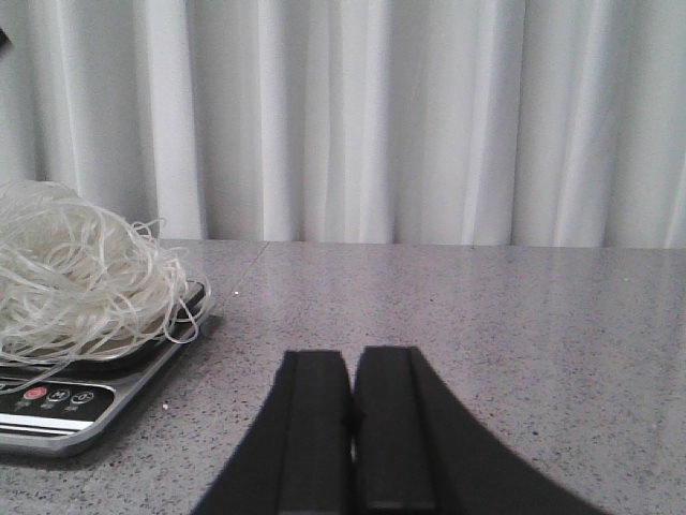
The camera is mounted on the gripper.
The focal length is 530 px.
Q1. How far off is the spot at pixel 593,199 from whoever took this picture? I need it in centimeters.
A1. 70.5 centimeters

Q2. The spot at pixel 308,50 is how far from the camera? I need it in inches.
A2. 27.2 inches

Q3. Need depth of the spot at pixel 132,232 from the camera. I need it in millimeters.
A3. 388 millimeters

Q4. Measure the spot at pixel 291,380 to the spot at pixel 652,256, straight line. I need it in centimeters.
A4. 71.7 centimeters

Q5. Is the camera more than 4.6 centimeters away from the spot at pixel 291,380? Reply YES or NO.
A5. YES

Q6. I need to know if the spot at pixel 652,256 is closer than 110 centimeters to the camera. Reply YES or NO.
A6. YES

